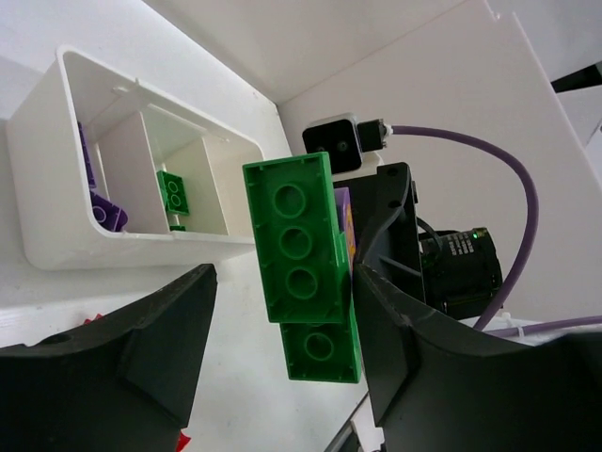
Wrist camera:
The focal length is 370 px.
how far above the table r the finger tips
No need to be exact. 213 millimeters.
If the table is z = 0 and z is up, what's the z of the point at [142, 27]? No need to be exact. 0 millimeters.
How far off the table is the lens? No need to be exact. 278 millimeters.
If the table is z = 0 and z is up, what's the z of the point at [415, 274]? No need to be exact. 246 millimeters.
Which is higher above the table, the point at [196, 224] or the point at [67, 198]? The point at [67, 198].
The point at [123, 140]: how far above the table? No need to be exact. 43 millimeters.
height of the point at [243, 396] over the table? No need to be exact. 0 millimeters.
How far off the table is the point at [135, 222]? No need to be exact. 35 millimeters.
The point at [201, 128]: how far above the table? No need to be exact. 81 millimeters.
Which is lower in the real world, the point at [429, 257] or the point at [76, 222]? The point at [76, 222].
